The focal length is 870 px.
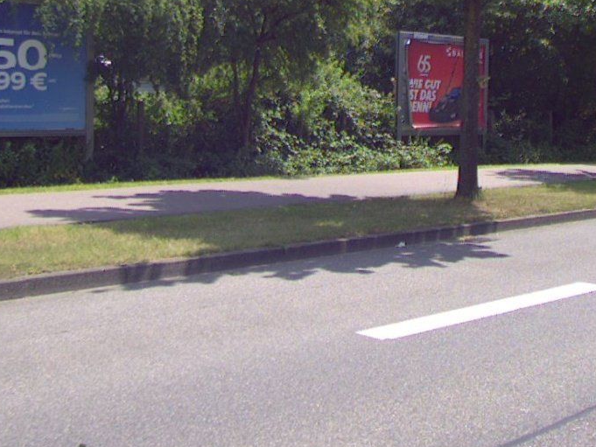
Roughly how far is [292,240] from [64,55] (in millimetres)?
9948

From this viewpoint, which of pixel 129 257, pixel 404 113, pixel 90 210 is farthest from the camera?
pixel 404 113

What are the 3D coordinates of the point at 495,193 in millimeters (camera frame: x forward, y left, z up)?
(15456, -3447, 518)

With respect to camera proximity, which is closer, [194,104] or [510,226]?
[510,226]

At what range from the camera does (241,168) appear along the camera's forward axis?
19.4 metres

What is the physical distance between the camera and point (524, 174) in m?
19.9

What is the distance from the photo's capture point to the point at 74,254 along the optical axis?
839cm

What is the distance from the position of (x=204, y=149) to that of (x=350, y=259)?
10.4 metres

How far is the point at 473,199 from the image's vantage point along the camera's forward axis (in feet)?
46.0

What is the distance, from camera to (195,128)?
2112 centimetres

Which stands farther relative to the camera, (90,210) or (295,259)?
(90,210)

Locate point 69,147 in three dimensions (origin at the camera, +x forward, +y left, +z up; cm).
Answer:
(1770, 472, 151)

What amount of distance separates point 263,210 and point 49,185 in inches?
164

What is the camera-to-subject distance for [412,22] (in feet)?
92.8

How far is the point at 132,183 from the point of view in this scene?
1519cm

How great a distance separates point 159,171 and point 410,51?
30.9 ft

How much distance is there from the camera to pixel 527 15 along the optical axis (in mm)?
27893

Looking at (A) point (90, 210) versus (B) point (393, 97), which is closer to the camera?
(A) point (90, 210)

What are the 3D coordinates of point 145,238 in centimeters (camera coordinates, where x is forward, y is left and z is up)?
(961, 168, -16)

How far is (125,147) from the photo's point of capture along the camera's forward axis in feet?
71.2

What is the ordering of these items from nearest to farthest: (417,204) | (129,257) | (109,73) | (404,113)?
(129,257) < (417,204) < (109,73) < (404,113)

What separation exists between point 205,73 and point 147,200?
6.89m

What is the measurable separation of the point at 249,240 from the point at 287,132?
1280cm
